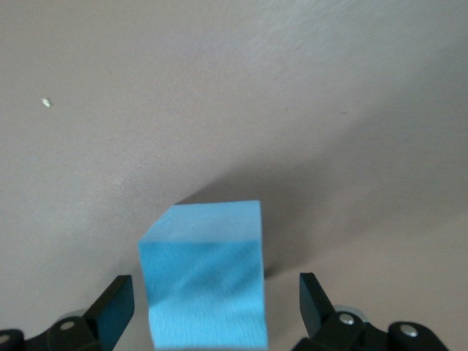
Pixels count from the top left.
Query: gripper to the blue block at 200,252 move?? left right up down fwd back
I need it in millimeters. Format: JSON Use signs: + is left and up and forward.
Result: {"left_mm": 5, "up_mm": 30, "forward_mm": -34}
